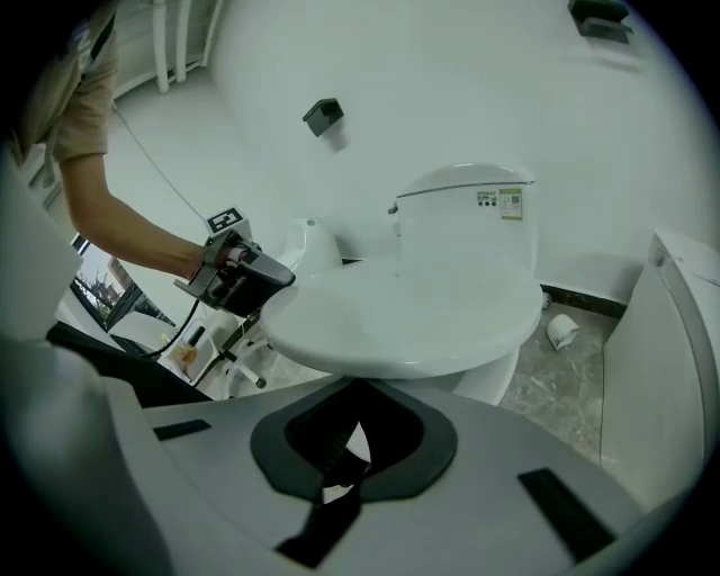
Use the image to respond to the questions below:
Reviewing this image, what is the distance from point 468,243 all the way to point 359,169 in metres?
0.72

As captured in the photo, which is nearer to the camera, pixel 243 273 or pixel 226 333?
pixel 243 273

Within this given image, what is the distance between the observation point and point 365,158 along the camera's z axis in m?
0.73

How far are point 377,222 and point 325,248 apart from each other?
0.36 meters

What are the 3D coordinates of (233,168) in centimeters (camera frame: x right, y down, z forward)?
(-115.1, -108.6, 112.7)

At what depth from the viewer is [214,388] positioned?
103.9 centimetres

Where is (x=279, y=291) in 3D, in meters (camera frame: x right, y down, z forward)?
(-0.111, 0.005, 0.218)

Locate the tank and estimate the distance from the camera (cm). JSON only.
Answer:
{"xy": [467, 215], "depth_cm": 36.5}

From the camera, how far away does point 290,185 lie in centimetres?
125.0

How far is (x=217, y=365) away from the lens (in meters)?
1.26

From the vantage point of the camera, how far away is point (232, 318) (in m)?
0.86

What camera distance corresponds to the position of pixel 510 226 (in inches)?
11.88

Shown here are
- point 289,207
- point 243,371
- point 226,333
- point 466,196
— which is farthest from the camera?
point 289,207

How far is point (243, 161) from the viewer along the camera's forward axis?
1162 mm

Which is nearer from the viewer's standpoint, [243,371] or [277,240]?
[243,371]

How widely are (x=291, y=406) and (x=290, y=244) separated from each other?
130.1 centimetres

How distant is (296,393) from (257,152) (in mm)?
1909

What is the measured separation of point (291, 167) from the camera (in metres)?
1.08

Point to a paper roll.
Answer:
(561, 330)
